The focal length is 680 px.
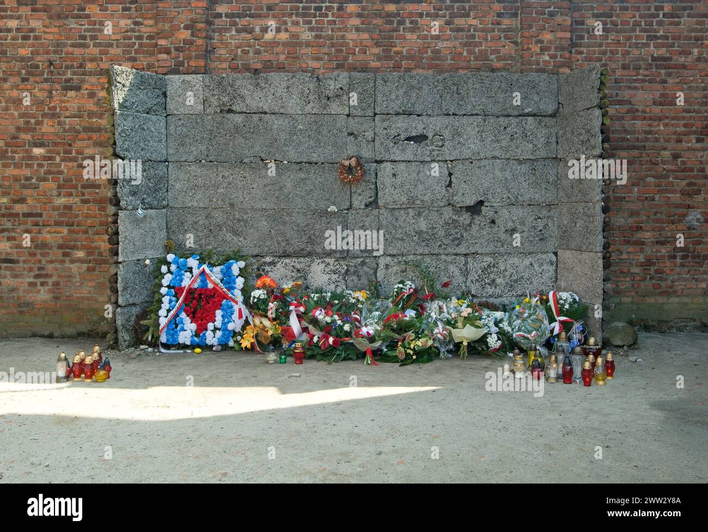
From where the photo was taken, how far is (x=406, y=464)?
14.4ft

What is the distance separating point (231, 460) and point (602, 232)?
209 inches

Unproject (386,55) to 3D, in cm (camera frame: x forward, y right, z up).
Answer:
(859, 41, 268)

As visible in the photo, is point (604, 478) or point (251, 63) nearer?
point (604, 478)

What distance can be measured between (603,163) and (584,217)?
26.2 inches

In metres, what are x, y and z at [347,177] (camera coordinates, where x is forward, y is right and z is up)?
(8.44, -0.08, 1.10)

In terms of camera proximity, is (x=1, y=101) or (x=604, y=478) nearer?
(x=604, y=478)

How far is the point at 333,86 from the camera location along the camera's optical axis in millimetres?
8469

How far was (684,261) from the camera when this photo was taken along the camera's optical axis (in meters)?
8.86

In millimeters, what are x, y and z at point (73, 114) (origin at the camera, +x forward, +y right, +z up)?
(8586, -3566, 1923)

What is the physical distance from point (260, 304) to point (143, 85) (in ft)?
9.82

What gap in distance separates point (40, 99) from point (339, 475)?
6.75 meters

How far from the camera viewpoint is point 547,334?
7.68 m

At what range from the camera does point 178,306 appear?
8.02 metres

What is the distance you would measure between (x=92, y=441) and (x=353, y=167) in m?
4.75

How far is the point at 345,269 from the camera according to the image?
8633mm

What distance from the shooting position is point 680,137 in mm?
8766

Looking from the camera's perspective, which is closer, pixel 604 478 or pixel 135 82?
pixel 604 478

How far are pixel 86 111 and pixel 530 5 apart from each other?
19.0 feet

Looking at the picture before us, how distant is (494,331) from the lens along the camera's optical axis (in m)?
7.68

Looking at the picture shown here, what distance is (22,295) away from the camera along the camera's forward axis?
872 cm
